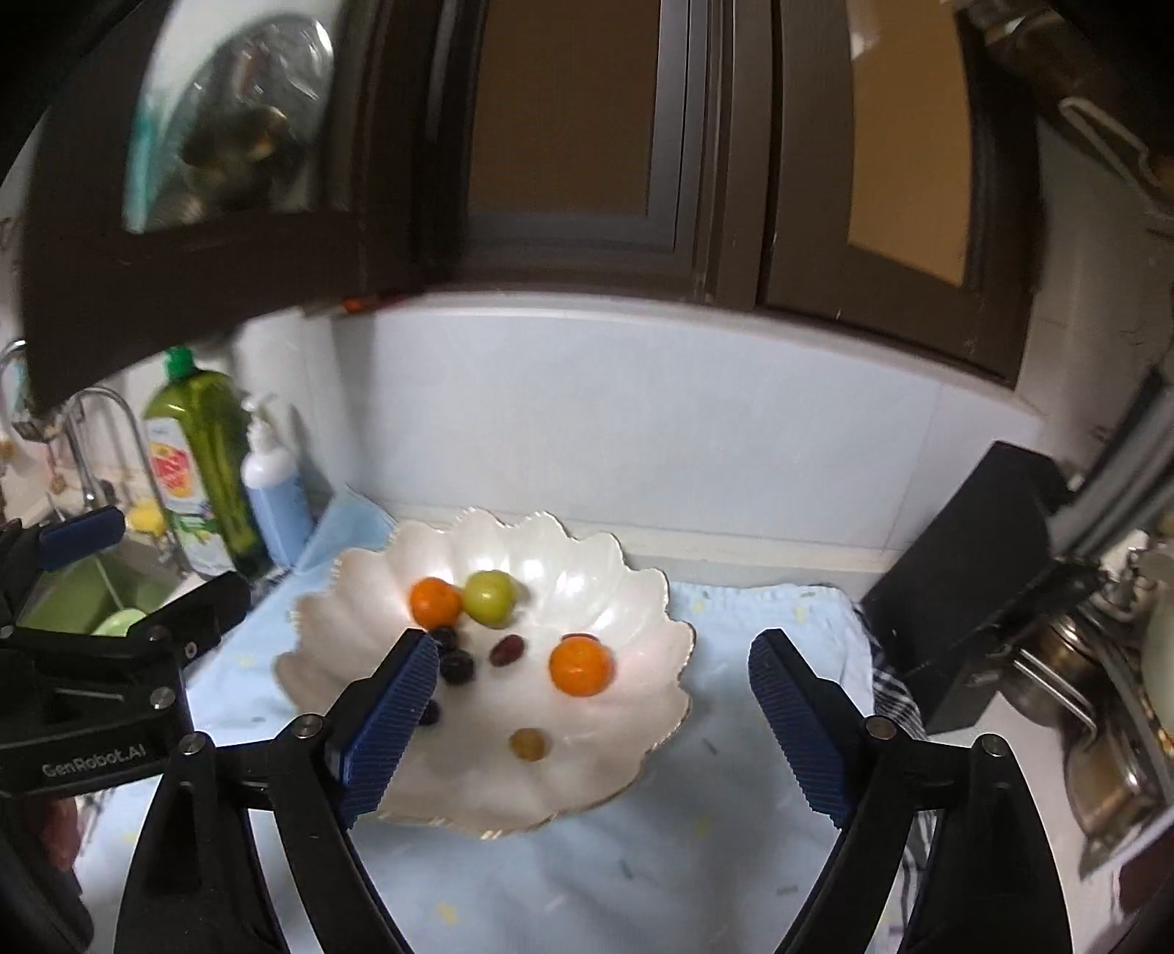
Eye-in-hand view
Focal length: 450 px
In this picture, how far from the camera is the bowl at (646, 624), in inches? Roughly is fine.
Maybe 13 in.
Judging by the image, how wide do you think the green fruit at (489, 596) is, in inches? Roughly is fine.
Just about 2 in.
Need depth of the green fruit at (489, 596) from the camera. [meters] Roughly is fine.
Roughly 0.34 m.
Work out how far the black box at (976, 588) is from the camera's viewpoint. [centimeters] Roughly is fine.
Roughly 23 cm.
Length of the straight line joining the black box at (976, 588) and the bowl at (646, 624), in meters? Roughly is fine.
My estimate is 0.25 m.
